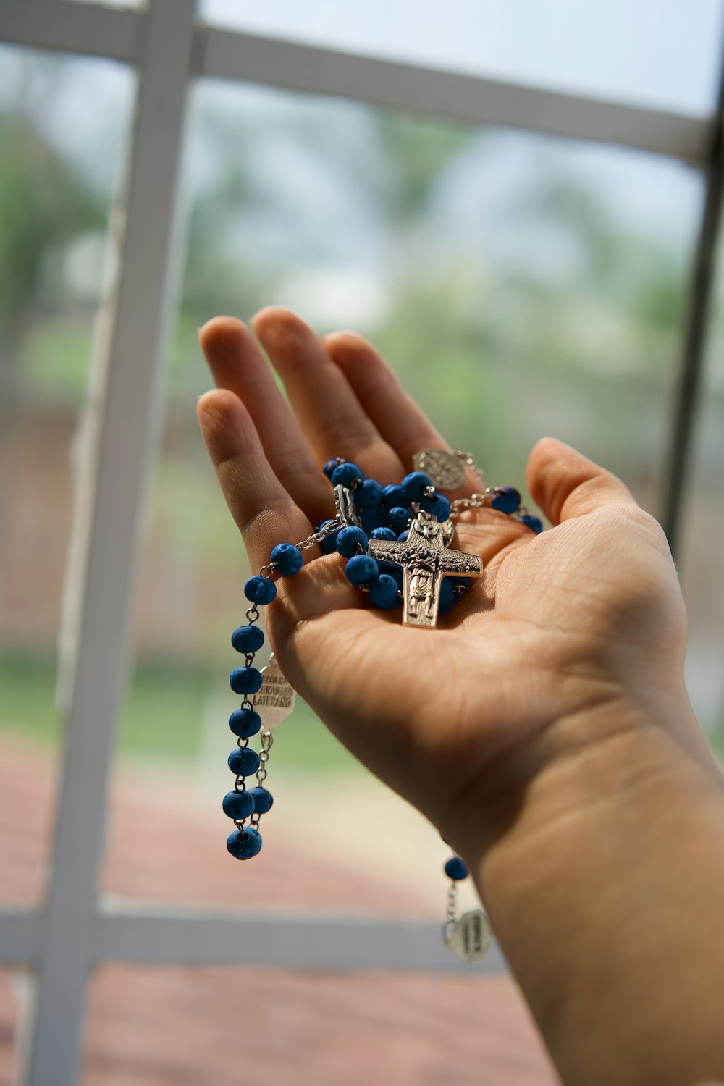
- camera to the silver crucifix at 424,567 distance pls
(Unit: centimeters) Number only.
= 42.0
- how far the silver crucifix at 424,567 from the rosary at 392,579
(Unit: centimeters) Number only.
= 1.3
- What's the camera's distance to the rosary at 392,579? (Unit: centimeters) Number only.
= 41.3
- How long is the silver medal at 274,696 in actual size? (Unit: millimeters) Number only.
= 24
